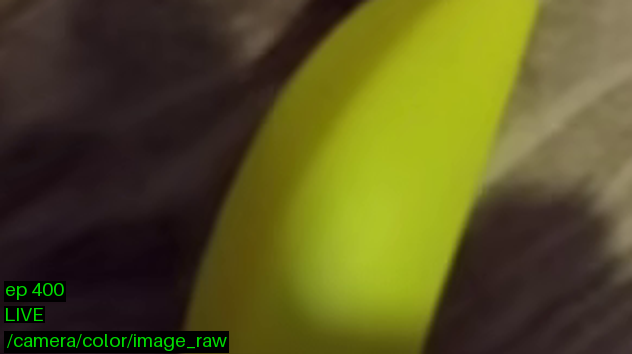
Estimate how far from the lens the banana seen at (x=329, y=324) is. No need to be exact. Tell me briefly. Roughly 9cm.
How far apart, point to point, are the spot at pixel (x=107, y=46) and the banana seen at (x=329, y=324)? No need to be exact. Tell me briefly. They're about 5cm apart.
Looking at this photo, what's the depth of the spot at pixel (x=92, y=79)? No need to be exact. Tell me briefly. Its depth is about 12cm.
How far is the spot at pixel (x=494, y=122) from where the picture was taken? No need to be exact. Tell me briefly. About 10cm from the camera.
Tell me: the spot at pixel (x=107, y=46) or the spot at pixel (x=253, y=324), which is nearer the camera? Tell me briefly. It looks like the spot at pixel (x=253, y=324) is nearer.
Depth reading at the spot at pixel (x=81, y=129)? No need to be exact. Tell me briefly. Approximately 12cm.
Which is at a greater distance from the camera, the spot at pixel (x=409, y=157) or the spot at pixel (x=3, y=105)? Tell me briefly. The spot at pixel (x=3, y=105) is further.
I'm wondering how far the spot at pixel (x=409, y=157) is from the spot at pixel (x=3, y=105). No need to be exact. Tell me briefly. That's roughly 6cm.
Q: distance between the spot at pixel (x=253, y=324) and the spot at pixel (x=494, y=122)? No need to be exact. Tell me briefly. roughly 4cm
